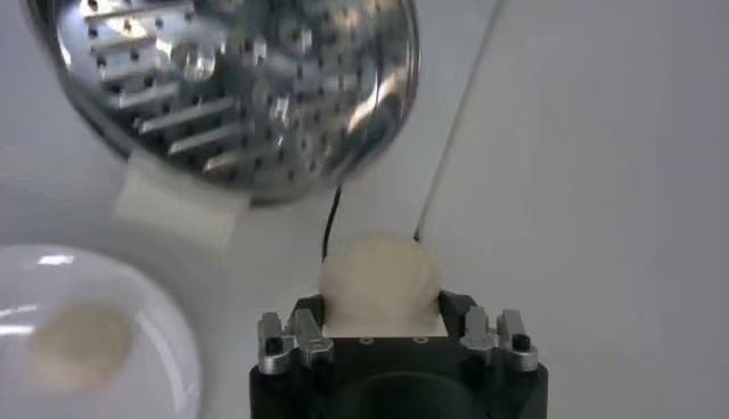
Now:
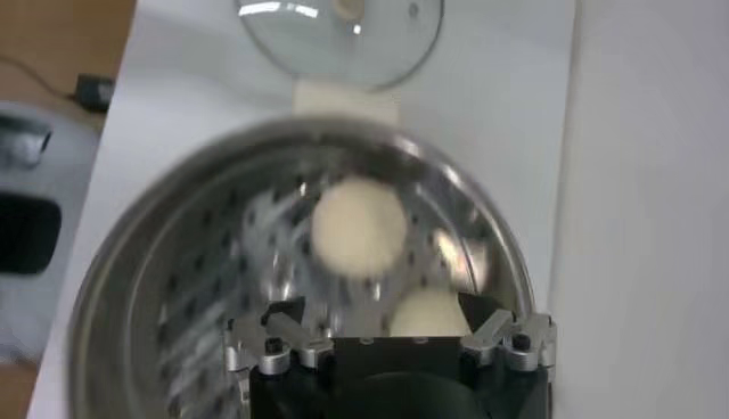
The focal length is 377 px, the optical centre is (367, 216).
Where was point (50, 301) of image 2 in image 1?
out of view
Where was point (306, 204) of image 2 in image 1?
out of view
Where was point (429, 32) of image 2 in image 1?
out of view
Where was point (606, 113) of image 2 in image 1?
[505, 58]
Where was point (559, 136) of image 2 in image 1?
[468, 70]
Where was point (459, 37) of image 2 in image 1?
out of view
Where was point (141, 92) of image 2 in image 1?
out of view
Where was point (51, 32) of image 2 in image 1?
out of view
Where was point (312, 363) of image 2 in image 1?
on the gripper
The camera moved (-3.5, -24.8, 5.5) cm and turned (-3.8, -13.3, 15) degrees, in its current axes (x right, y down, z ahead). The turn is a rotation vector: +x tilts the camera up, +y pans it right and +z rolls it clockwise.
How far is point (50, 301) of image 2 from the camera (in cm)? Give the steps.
Match in image 1: out of view, so can't triangulate
Depth by eye ≈ 81.0 cm
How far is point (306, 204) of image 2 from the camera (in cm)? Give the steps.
Match in image 1: out of view, so can't triangulate
Depth by eye ≈ 31.0 cm
